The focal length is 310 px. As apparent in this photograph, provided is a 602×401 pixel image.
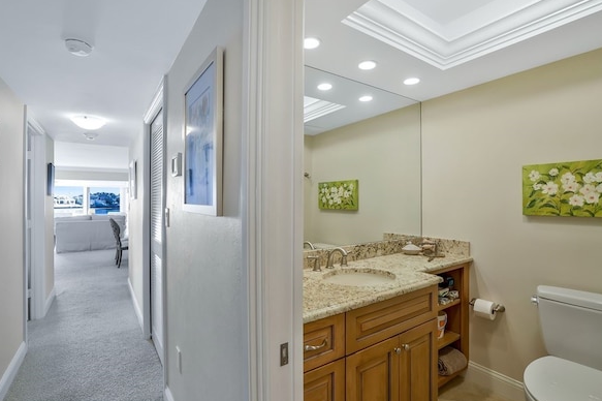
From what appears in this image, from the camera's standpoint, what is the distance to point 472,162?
2.36 m

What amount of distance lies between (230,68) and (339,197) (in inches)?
59.1

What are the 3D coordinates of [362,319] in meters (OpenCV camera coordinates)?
(0.28, 0.53, 1.37)

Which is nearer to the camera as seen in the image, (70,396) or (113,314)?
(70,396)

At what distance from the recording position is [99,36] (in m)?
1.56

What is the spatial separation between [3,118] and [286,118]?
2.50m

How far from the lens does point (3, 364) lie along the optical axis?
6.87ft

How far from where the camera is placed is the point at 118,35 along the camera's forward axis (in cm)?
156

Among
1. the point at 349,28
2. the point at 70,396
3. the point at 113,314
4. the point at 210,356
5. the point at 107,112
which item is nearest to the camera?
the point at 210,356

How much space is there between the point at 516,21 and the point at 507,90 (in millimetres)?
587

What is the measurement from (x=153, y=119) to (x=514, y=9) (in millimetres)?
2750

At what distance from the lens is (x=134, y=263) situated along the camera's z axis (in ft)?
12.6

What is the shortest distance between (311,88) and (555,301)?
1979mm

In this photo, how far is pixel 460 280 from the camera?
2350 millimetres

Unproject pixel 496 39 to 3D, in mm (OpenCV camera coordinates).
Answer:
(1115, -919, 1806)

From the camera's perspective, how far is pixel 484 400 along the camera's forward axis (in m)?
2.13

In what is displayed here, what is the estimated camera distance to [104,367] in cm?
245

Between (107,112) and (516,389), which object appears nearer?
(516,389)

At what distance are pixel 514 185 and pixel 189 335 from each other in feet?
7.42

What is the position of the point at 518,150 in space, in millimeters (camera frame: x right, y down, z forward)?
(1469, -337, 2123)

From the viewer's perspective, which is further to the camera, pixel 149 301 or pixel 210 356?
pixel 149 301

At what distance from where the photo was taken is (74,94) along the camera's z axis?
2.38 m

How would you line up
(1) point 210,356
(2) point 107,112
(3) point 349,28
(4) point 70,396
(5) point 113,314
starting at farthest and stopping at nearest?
(5) point 113,314 > (2) point 107,112 > (4) point 70,396 > (3) point 349,28 > (1) point 210,356
